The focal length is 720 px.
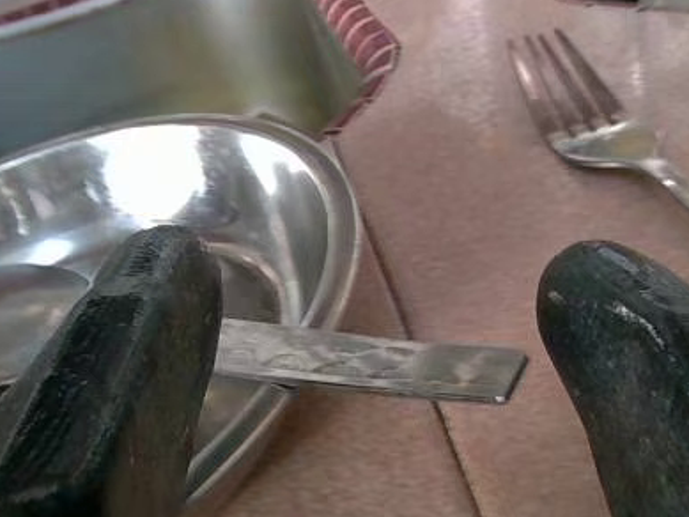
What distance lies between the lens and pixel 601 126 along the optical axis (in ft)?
0.627

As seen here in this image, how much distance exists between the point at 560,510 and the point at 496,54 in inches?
6.78

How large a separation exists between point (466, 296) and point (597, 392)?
6.7cm

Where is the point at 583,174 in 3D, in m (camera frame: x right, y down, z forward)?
(0.060, -0.021, 0.180)

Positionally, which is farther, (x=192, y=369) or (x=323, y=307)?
(x=323, y=307)

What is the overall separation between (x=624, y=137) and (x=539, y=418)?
92mm

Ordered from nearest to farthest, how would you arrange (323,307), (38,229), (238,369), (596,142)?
(238,369), (323,307), (596,142), (38,229)

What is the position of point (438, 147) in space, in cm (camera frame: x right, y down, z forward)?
(2.7, -3.2, 20.7)

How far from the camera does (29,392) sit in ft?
0.217

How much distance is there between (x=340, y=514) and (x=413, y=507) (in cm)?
1.2

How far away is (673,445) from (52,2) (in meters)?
0.517

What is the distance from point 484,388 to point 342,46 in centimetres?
24.1

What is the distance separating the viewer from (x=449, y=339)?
0.148m

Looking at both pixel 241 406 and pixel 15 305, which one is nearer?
pixel 241 406

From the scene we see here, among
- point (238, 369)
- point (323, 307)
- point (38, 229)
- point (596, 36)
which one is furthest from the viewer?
point (596, 36)

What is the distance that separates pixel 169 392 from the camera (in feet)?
0.265

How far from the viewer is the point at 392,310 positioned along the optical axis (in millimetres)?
159

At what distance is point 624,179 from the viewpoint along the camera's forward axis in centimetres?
17.3

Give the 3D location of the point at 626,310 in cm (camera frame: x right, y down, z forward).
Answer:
(3.2, 0.6, 8.2)

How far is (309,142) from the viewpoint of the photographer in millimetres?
189

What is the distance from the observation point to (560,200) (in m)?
0.174

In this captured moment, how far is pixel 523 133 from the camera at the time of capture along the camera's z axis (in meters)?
0.201

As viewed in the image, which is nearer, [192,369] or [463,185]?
[192,369]
